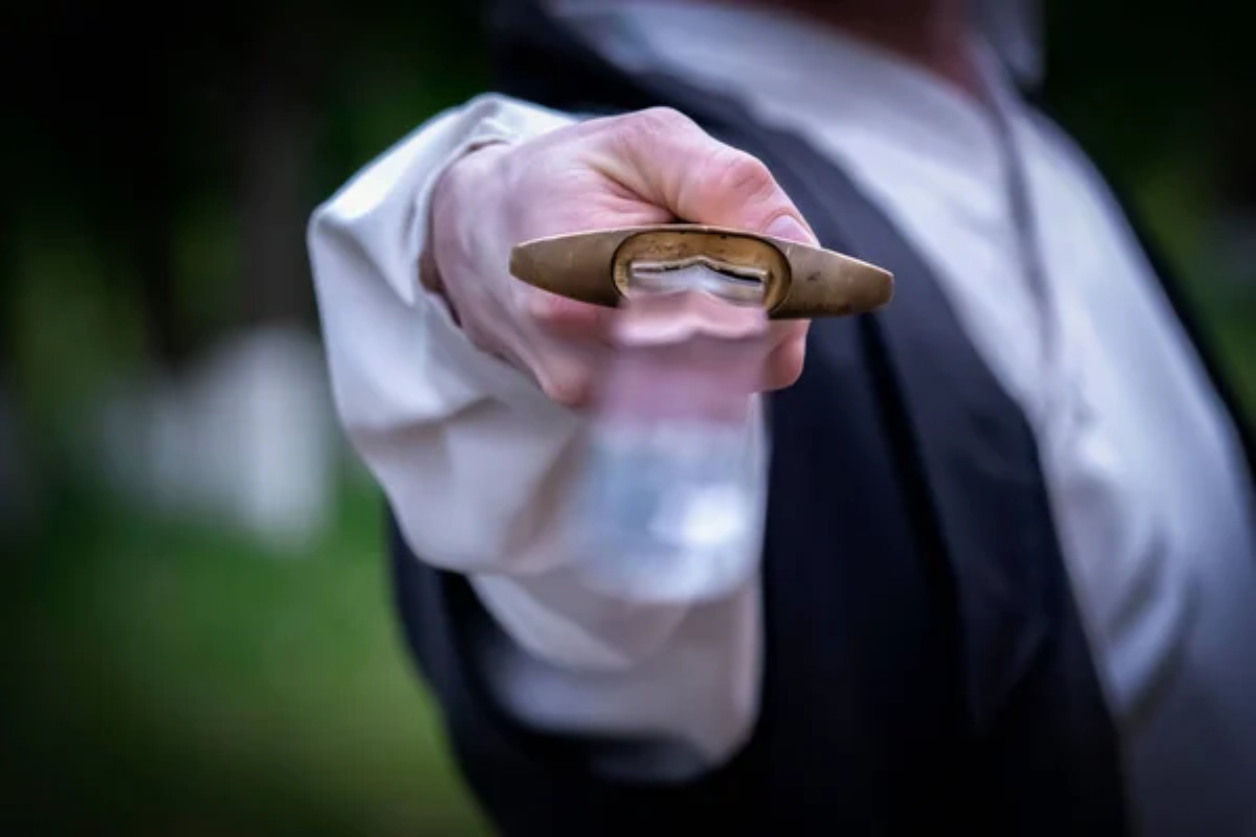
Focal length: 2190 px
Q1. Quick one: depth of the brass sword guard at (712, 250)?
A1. 56 centimetres

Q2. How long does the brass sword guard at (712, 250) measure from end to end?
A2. 10 centimetres

